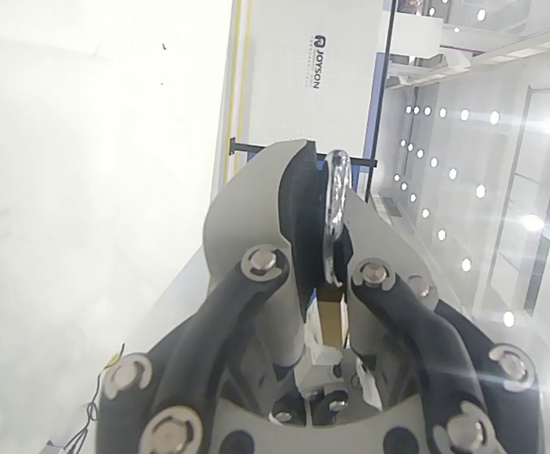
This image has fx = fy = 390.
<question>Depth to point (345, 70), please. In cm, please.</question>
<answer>~294.9 centimetres</answer>
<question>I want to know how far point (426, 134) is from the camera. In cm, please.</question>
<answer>~718.8 centimetres</answer>
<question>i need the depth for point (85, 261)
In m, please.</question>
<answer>~0.343 metres</answer>
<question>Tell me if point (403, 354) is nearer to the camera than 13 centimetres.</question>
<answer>yes</answer>
